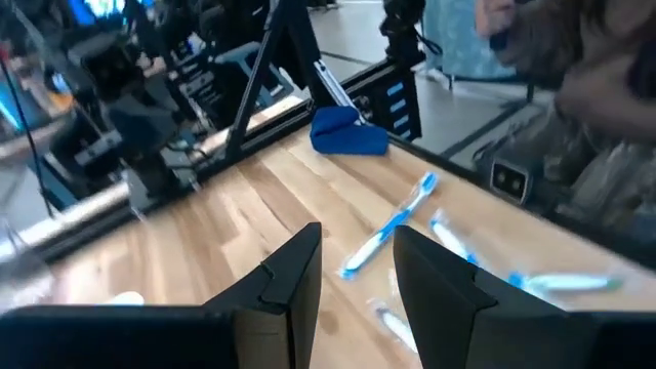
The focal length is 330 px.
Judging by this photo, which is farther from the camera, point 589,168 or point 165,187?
point 589,168

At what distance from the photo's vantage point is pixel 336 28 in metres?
3.860

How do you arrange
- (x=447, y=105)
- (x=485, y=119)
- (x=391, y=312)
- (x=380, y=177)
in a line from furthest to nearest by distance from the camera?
(x=447, y=105) > (x=485, y=119) > (x=380, y=177) > (x=391, y=312)

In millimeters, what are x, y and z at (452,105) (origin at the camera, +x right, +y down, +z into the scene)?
(853, -573, 2304)

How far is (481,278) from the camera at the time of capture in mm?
69

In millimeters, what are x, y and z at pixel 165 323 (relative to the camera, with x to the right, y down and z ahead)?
(-17, 14, 34)

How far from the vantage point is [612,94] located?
0.635 meters

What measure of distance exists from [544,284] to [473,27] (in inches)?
86.05

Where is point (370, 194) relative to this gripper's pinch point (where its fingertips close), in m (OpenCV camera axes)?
(0.047, -0.009, 0.364)

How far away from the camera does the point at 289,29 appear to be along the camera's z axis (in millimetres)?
597

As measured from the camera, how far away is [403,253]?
94 mm

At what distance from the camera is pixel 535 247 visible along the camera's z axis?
0.334 metres

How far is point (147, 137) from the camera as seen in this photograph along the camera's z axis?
0.338 metres

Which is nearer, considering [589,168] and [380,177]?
[380,177]

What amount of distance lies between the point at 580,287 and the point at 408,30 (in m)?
0.629

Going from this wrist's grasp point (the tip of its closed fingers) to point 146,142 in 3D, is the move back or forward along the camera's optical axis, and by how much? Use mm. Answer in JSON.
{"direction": "forward", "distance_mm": 232}

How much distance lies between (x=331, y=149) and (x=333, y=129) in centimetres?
3.9

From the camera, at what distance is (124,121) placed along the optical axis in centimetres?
32.9

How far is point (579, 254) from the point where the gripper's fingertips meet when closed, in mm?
311

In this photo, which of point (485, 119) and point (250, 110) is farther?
point (485, 119)

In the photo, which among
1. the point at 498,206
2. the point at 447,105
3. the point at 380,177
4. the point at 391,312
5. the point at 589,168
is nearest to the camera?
the point at 391,312

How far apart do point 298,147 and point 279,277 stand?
577 millimetres

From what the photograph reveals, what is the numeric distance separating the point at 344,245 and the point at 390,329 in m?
0.123

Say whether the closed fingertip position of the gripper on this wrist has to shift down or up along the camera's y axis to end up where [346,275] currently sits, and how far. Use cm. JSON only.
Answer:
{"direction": "down", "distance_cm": 8.0}

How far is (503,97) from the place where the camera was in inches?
86.22

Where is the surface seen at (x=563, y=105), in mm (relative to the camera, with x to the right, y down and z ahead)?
(524, -185, 738)

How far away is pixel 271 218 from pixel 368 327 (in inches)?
9.10
